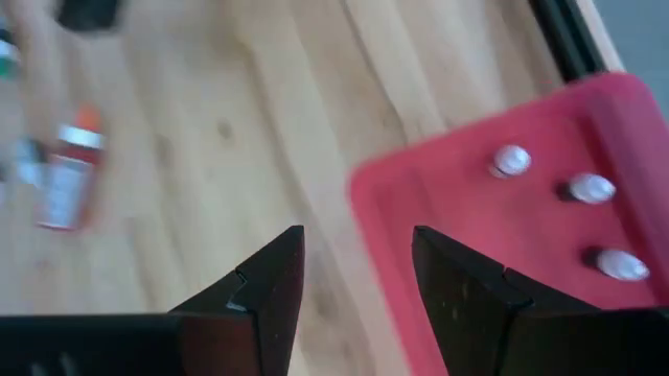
Operator: A horizontal line sweeps up the photo from the bottom edge. Which of the white cap at pixel (619, 264) or the small white-capped bottle at pixel (512, 162) does it touch first?
[1] the white cap
[2] the small white-capped bottle
Robot: 1
Operator: Reading the picture like a line of English text, which of the white cap at pixel (619, 264) or the small white-capped bottle at pixel (512, 162) would you reach first?
[1] the small white-capped bottle
[2] the white cap
Robot: 1
Operator: Suppose the small white-capped bottle at pixel (512, 162) stays put and the white cap at pixel (619, 264) is blown toward it. Would the white cap at pixel (619, 264) drift to the right in the photo?
[1] no
[2] yes
Robot: 1
